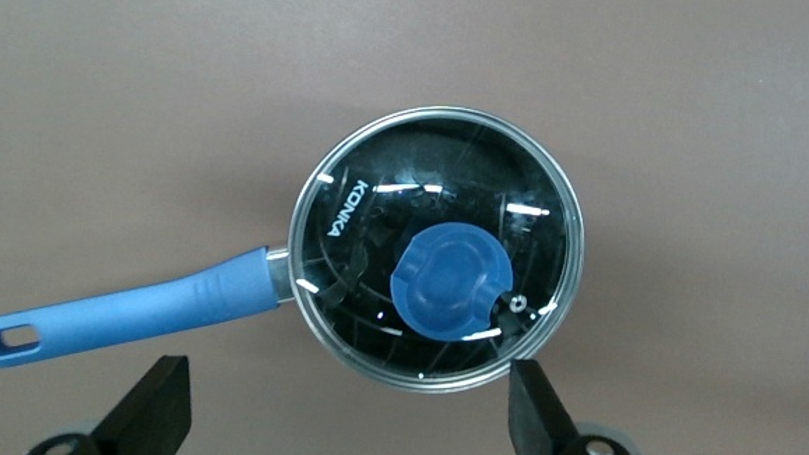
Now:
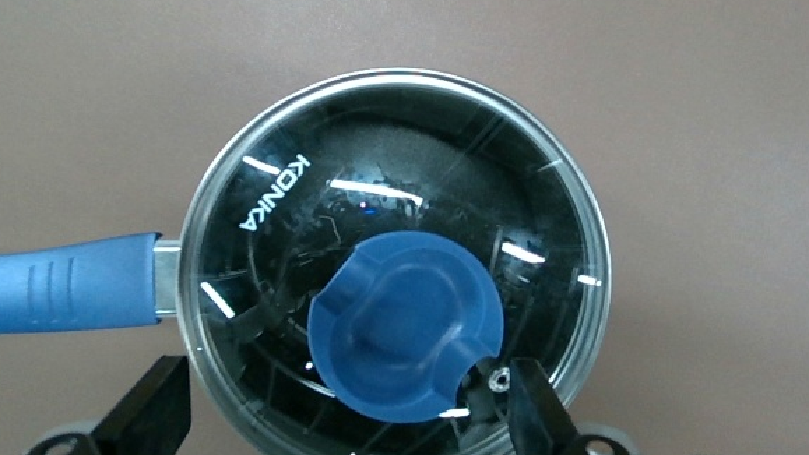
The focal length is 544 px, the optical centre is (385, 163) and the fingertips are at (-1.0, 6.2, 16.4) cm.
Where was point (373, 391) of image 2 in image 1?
[437, 324]
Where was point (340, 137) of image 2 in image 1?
[382, 158]
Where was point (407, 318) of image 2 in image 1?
[451, 276]
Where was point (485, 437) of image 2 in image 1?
[514, 345]
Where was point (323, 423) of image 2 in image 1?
[395, 356]
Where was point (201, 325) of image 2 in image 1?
[311, 301]
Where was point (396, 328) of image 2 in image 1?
[445, 284]
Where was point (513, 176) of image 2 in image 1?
[507, 155]
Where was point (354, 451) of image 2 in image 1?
[422, 371]
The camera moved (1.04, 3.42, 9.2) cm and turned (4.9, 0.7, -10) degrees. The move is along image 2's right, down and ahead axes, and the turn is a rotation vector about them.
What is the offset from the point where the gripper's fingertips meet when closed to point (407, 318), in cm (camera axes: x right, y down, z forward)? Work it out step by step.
In image 1: (451, 276)
Lens distortion: small
With the camera's turn undone = (451, 276) rotated by (-4.9, -0.7, 10) degrees = (421, 335)
Shift in y = 335 − 318 = 17 px
Pixels from centre = 335 − 163 = 172 px
Depth = (focal length × move down − pixels from centre × move ahead) ÷ shift = (544 × 3.42 − 172 × 9.2) ÷ 17 = (1860.48 − 1582.4) ÷ 17 = 278.08 ÷ 17 = 16.4 cm
Right of the camera = (x − centre x) × depth ÷ focal length = (407 − 385) × 16.4 ÷ 544 = 0.7 cm
Down from the camera = (y − centre y) × depth ÷ focal length = (318 − 163) × 16.4 ÷ 544 = 4.7 cm
Offset = (right, down, depth) − fingertips = (0.7, 4.7, 16.4) − (-1.0, 6.2, 16.4) = (1.7, -1.5, 0.0) cm
Would closing now pinch that exact spot? maybe
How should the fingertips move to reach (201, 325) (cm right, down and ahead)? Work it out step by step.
In image 1: (311, 301)
Lens distortion: small
With the camera's turn undone = (311, 301) rotated by (-4.9, -0.7, 10) degrees = (275, 336)
Shift in x = 275 − 201 = 74 px
Pixels from centre = 275 − 385 = -110 px
Depth = (focal length × move right − pixels from centre × move ahead) ÷ shift = (544 × 1.04 − (-110) × 9.2) ÷ 74 = (565.76 − (-1012)) ÷ 74 = 1577.76 ÷ 74 = 21.3 cm
Right of the camera = (x − centre x) × depth ÷ focal length = (201 − 385) × 21.3 ÷ 544 = -7.2 cm
Down from the camera = (y − centre y) × depth ÷ focal length = (325 − 163) × 21.3 ÷ 544 = 6.3 cm
Offset = (right, down, depth) − fingertips = (-7.2, 6.3, 21.3) − (-1.0, 6.2, 16.4) = (-6.2, 0.1, 4.9) cm
Would closing now pinch that exact spot? no
